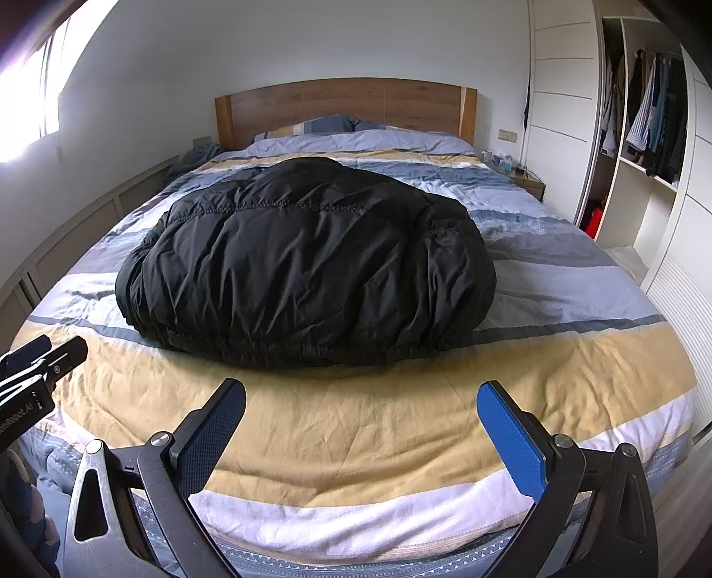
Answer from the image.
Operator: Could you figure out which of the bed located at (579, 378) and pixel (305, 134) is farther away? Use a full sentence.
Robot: Between the bed located at (579, 378) and pixel (305, 134), the object deeper in the scene is pixel (305, 134).
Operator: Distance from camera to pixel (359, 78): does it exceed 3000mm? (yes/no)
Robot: no
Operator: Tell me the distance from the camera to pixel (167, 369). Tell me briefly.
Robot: Pixel (167, 369) appears at a camera distance of 299mm.
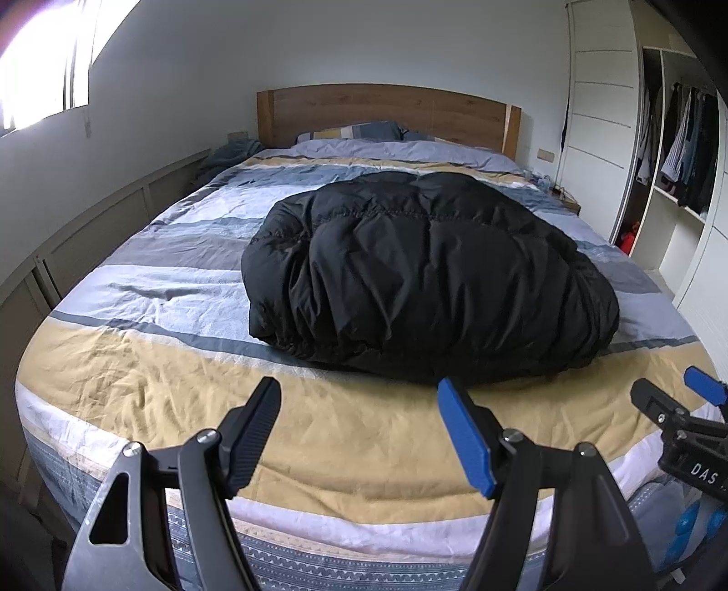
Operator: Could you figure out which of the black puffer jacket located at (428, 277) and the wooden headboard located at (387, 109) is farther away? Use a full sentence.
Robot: Between the black puffer jacket located at (428, 277) and the wooden headboard located at (387, 109), the object deeper in the scene is the wooden headboard.
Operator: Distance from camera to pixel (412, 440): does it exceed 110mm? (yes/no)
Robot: yes
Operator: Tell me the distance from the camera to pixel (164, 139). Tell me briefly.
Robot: Pixel (164, 139) appears at a camera distance of 1154mm.
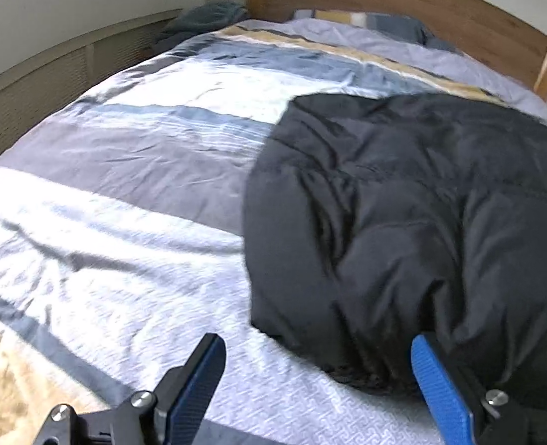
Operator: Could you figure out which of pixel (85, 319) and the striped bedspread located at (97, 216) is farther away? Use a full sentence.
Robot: Between pixel (85, 319) and the striped bedspread located at (97, 216), the object deeper in the scene is the striped bedspread located at (97, 216).
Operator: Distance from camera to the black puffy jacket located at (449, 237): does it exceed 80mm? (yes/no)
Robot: yes
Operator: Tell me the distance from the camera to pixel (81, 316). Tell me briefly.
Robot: Pixel (81, 316) appears at a camera distance of 216mm.
